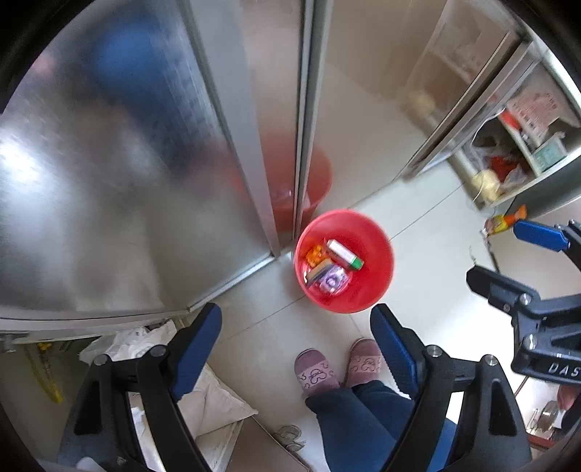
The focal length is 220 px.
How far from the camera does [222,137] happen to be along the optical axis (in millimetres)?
127

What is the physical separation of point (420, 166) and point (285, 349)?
2.449 feet

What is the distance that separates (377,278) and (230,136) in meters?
0.45

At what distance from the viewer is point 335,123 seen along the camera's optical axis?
203 mm

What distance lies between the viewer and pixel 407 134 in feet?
1.13

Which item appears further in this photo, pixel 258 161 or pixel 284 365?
pixel 284 365

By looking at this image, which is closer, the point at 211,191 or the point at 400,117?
the point at 211,191

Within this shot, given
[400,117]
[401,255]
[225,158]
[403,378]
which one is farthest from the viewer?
[401,255]

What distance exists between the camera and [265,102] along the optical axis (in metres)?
0.13

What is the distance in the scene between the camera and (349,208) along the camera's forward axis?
701mm

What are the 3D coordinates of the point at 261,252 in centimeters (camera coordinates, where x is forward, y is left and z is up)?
(50.8, 7.5, -1.7)

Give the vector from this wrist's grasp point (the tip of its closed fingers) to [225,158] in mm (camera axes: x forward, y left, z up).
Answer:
(19, 51, 99)

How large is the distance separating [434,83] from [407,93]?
6.2 centimetres

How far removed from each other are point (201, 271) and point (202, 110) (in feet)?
1.06

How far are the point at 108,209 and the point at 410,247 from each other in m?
0.78

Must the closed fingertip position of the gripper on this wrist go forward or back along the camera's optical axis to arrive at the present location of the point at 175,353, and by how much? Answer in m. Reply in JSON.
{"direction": "back", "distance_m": 0.073}

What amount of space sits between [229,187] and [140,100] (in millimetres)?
127

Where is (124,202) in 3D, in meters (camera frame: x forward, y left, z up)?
(0.117, 0.117, 0.029)

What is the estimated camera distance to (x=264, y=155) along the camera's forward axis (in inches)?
7.46

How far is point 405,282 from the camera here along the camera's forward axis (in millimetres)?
657

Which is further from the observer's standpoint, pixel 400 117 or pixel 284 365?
pixel 284 365

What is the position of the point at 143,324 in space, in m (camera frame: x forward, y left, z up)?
(0.377, 0.328, -0.172)

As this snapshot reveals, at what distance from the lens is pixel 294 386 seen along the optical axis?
581 millimetres

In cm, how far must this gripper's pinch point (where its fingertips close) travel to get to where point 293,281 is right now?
52.8

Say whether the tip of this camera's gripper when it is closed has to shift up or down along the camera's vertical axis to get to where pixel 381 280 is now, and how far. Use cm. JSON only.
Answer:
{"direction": "down", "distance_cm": 4.5}

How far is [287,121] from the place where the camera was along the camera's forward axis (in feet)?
0.52

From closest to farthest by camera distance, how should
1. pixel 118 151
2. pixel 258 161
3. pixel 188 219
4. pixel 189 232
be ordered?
pixel 118 151 < pixel 258 161 < pixel 188 219 < pixel 189 232
